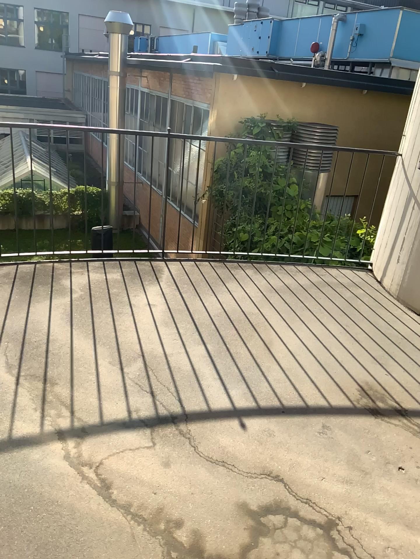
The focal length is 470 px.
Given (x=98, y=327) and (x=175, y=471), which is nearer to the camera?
(x=175, y=471)

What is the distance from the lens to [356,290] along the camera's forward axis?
3.76m

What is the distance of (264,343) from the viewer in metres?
2.88

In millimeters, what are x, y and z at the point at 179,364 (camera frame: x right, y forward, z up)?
(-173, 2561, -476)

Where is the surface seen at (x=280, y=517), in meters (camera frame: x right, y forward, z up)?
(0.26, 1.73, -0.89)

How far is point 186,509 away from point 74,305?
1.68m

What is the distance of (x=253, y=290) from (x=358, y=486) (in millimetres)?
1843

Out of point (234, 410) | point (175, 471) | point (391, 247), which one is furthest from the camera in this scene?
point (391, 247)

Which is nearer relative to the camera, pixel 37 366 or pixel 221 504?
pixel 221 504

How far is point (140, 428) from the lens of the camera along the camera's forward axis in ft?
6.83

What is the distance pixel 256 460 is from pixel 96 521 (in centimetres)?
69

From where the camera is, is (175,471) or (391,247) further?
(391,247)

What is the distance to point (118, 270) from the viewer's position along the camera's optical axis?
3645 millimetres

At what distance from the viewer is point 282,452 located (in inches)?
80.4

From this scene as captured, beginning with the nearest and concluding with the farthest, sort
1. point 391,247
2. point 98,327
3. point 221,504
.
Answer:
point 221,504
point 98,327
point 391,247

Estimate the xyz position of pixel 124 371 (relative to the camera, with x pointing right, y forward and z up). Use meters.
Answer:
(-0.45, 2.45, -0.49)

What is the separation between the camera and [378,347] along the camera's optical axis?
2.98 meters

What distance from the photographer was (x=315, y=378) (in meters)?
2.59

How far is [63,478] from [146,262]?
7.51 feet

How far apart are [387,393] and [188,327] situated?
121cm

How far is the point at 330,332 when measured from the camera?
3096 mm

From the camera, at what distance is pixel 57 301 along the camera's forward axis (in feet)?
10.1

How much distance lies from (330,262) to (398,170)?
980 millimetres
